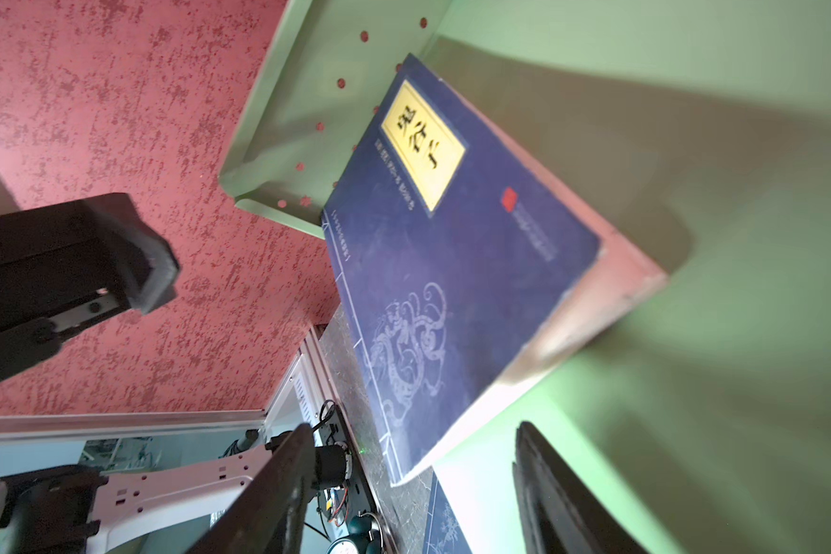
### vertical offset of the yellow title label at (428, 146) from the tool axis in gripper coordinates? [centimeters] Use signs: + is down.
-6.5

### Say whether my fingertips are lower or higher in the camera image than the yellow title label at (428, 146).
Lower

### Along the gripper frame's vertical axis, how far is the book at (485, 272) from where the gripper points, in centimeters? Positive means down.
-3.3

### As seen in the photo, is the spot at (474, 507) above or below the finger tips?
Below

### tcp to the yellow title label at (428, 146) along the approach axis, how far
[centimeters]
11.0

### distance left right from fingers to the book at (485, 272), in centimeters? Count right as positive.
2.7

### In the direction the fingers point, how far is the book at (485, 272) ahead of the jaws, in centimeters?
4.2

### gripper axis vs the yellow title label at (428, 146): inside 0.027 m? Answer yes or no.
No

